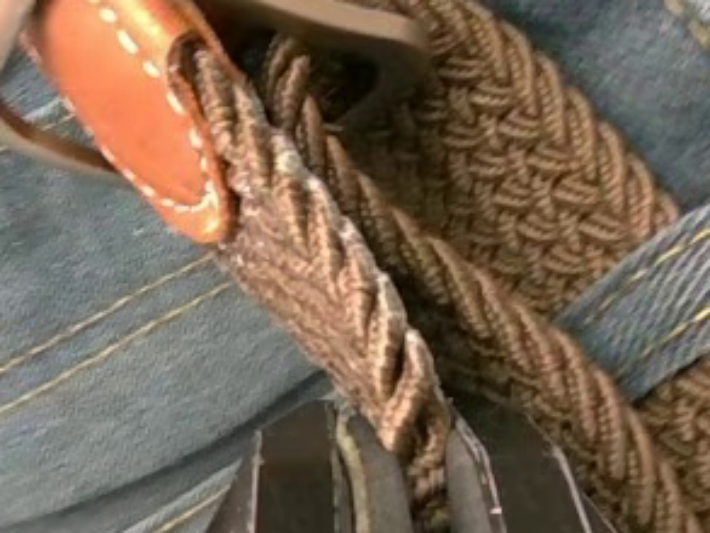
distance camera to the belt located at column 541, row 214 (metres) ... 0.102
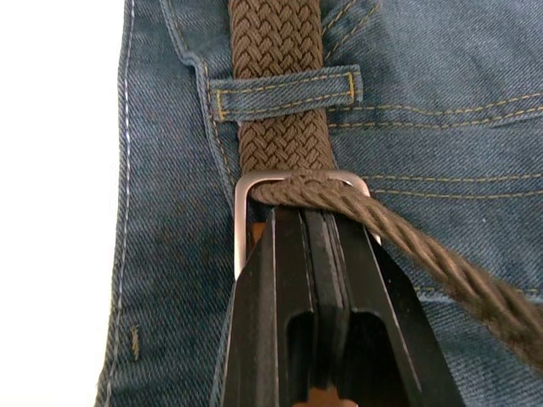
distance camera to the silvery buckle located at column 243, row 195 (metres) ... 0.096
